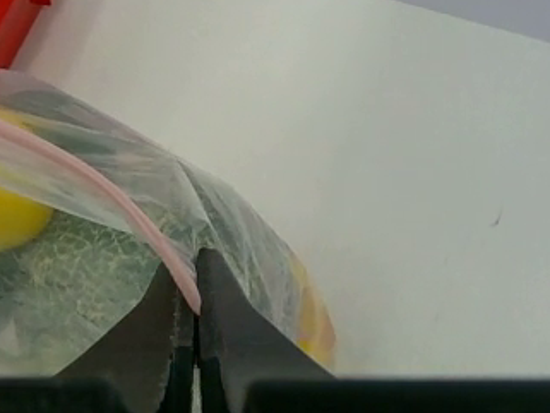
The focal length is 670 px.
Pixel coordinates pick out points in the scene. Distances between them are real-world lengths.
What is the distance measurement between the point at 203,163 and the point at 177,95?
0.074 m

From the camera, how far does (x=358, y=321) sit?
43.5cm

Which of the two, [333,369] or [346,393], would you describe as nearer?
[346,393]

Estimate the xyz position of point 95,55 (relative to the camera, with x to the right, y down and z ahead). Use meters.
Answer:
(-0.152, -0.127, 0.550)

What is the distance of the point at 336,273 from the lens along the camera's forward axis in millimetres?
453

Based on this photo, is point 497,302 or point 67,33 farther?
point 67,33

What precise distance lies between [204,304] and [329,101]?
0.452 metres

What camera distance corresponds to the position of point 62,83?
20.71 inches

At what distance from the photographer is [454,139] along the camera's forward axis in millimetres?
537

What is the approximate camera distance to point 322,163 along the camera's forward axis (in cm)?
50.7

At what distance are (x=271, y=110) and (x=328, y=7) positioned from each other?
14.5 centimetres

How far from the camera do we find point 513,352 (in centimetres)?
43.6

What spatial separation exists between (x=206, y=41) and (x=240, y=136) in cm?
11.2

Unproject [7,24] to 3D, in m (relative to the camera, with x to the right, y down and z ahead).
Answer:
(-0.196, -0.133, 0.469)

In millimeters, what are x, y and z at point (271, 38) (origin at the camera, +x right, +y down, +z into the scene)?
(-4, -147, 586)

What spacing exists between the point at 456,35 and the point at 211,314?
22.23 inches

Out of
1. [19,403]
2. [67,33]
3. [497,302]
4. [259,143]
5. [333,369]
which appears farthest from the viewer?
[67,33]

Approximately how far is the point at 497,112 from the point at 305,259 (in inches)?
8.72

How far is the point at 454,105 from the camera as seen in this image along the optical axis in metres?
0.560

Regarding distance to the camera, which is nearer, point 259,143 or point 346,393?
point 346,393

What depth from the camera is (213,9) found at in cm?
60.1

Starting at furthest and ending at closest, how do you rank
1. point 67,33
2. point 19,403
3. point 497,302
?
point 67,33, point 497,302, point 19,403

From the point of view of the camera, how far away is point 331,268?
45.5 cm
